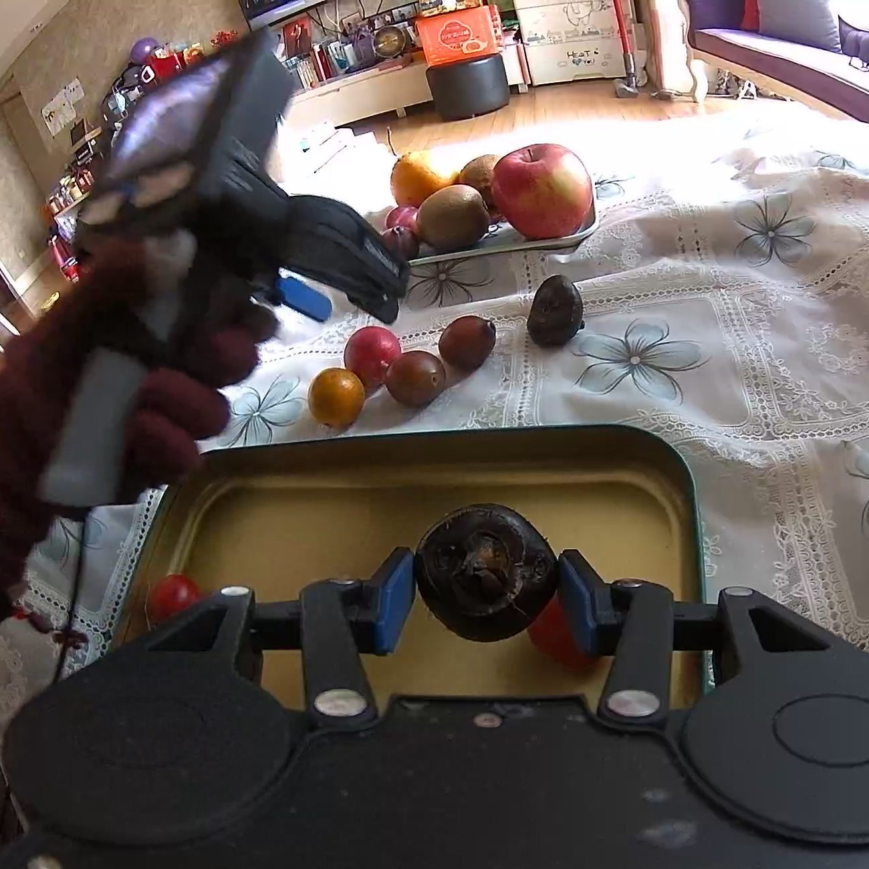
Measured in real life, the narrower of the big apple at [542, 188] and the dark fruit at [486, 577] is the dark fruit.
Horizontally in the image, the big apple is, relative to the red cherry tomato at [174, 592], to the right.
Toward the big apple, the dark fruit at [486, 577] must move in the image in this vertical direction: up.
